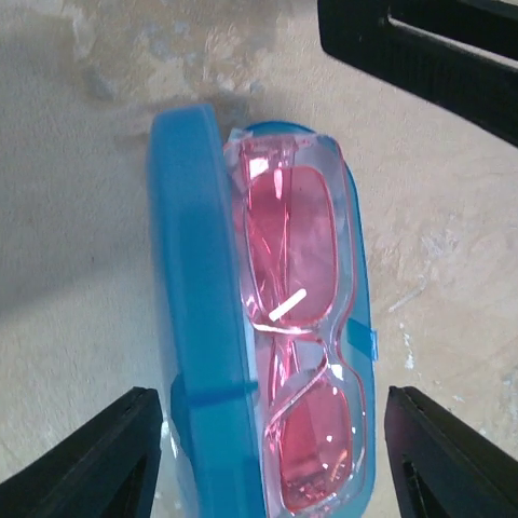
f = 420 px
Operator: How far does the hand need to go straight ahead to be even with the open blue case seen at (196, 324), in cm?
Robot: 0.7 cm along the approach axis.
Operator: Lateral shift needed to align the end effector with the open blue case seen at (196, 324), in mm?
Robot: Just about 17 mm to the left.
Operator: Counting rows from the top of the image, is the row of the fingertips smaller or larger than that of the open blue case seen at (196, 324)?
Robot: The row number is larger for the fingertips.
